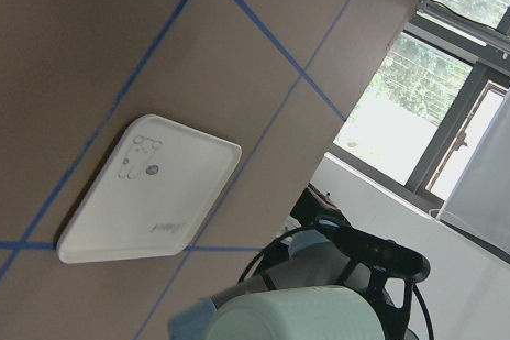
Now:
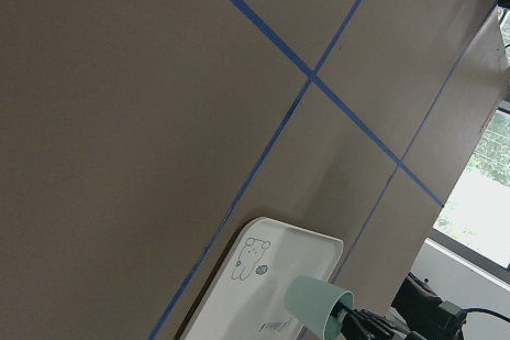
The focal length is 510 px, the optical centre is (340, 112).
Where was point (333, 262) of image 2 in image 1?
[230, 168]
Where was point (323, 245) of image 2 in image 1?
[220, 150]
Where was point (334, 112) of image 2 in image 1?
[233, 10]
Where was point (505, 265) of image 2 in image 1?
[403, 183]
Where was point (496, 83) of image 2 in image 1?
[404, 0]
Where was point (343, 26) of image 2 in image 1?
out of view
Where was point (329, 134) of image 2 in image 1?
[227, 33]
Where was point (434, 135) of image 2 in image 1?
[340, 48]
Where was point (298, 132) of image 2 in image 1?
[192, 27]
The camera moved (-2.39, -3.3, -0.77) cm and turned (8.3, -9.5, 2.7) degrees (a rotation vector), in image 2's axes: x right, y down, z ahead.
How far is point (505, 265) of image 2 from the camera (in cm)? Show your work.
In image 1: (403, 183)
Lens distortion: small
Corrected for the turn = (403, 183) rotated by (-8.3, 9.5, -2.7) degrees = (500, 259)
Disparity in y = 259 - 265 = -6 px, too small to triangulate
Depth by eye ≈ 263.9 cm
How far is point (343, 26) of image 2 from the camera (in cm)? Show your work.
In image 1: out of view, so can't triangulate
Depth by eye ≈ 69.1 cm
